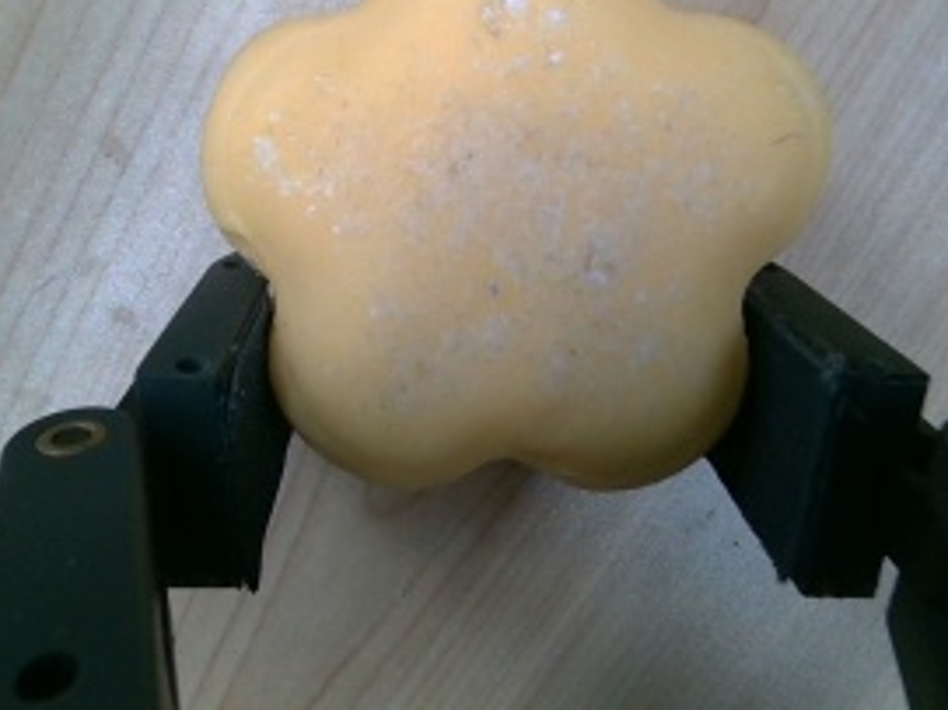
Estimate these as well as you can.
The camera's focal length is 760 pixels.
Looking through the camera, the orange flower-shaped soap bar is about 6cm away.
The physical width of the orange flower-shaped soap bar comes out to 5cm.
